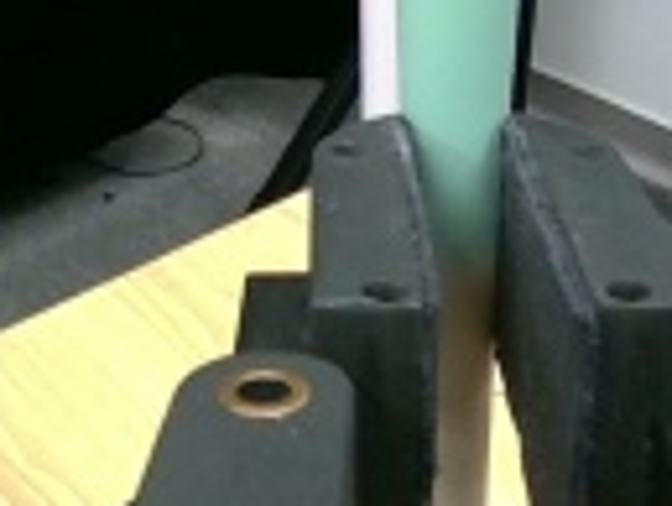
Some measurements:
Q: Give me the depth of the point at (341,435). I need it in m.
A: approx. 0.066 meters
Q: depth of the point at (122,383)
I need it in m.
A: approx. 0.567 meters
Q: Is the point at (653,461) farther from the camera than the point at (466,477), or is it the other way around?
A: the point at (466,477)
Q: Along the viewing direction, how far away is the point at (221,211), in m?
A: approx. 1.746 meters
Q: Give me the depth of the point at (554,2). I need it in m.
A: approx. 1.846 meters
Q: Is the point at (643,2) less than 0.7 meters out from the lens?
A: no
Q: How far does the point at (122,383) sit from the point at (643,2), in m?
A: approx. 1.352 meters
